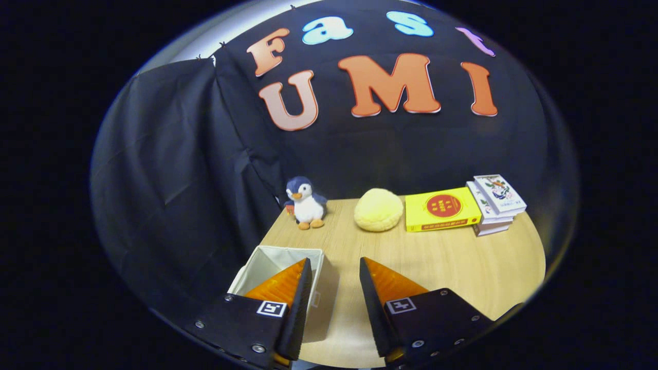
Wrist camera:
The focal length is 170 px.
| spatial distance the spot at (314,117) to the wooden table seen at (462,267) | 84.5 centimeters. |
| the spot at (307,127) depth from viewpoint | 72.4 centimeters. |
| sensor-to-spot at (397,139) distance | 61.2 centimeters. |
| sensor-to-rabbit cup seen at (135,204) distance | Not in the image. |
